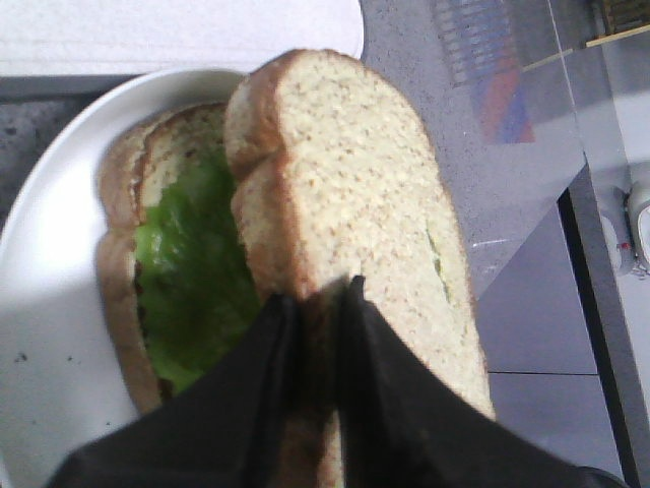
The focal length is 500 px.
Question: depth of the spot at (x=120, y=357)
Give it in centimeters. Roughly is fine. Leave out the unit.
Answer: 15

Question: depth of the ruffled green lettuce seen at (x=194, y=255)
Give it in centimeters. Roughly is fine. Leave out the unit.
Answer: 15

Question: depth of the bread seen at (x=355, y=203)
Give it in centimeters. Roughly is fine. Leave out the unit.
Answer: 14

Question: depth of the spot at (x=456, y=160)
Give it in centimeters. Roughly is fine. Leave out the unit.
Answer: 40

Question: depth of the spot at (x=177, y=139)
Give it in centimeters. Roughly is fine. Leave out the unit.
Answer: 16

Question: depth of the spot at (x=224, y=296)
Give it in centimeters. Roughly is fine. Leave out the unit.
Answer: 15

